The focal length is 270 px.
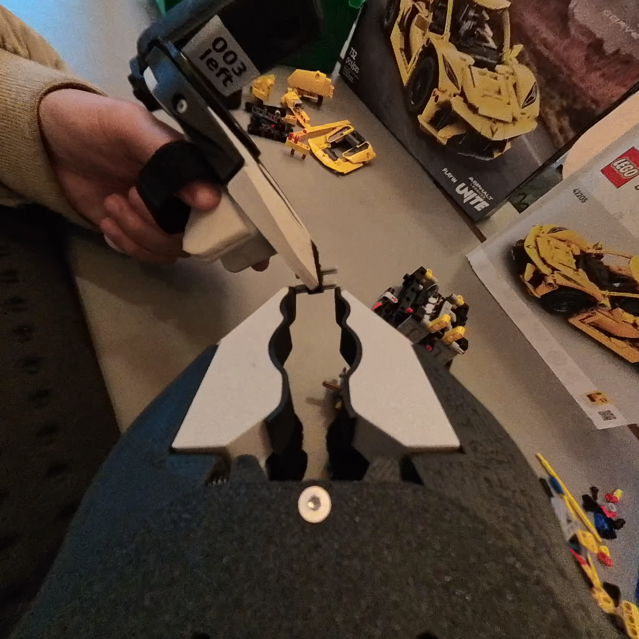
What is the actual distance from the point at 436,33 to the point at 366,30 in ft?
0.427

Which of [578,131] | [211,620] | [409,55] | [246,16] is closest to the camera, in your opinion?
[211,620]

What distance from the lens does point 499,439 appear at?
64 millimetres

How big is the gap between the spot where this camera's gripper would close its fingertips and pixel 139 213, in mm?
119

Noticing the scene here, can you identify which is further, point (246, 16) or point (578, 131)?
point (578, 131)

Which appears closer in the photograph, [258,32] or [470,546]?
[470,546]

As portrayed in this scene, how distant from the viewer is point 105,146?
0.483 feet

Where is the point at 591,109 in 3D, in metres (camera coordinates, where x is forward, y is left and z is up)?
(0.305, -0.309, 0.239)

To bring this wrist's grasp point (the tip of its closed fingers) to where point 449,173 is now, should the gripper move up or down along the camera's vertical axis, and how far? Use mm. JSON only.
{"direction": "up", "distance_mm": 222}

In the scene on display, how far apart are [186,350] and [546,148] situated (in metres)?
0.483

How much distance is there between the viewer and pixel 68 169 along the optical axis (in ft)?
0.544

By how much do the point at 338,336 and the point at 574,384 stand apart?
316 mm

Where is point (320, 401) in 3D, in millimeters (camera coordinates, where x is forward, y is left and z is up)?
(227, -1, -70)

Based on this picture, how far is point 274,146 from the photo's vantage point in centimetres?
35.3

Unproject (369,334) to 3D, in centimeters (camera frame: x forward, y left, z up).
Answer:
(9.9, -1.9, -0.6)

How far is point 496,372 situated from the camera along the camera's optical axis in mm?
312

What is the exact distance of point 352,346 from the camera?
3.91 inches

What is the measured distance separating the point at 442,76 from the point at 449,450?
0.526 metres

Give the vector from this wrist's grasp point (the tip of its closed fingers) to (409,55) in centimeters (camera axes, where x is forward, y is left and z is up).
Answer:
(25.7, -13.8, 38.8)

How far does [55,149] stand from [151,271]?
0.092 metres

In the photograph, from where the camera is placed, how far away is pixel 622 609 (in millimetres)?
232

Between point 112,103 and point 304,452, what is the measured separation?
244 millimetres

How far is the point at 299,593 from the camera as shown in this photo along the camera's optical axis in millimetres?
40

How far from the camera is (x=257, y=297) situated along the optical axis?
24.9 cm

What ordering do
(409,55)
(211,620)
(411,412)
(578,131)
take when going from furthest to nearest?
1. (409,55)
2. (578,131)
3. (411,412)
4. (211,620)

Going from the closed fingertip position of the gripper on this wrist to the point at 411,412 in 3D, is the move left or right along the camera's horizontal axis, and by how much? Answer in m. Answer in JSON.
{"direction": "right", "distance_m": 0.025}

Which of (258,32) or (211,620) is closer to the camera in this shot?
(211,620)
